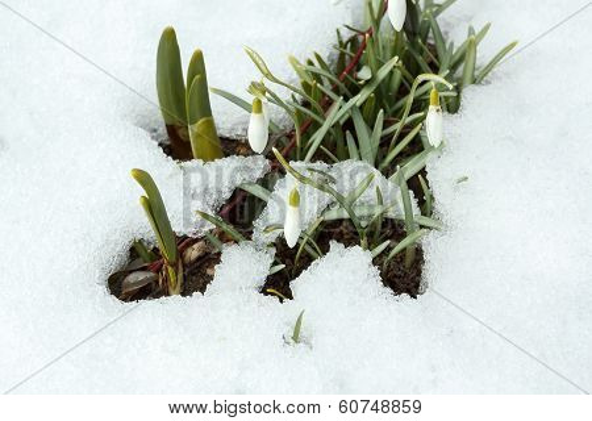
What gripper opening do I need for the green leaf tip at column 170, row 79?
1.1 centimetres.
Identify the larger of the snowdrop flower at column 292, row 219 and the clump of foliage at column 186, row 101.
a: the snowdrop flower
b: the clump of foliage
b: the clump of foliage
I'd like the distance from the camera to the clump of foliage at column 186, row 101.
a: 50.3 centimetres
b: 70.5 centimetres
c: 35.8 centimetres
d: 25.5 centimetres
a: 50.3 centimetres
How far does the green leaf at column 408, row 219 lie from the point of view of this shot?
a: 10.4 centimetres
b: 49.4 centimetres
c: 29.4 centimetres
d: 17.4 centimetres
b: 49.4 centimetres
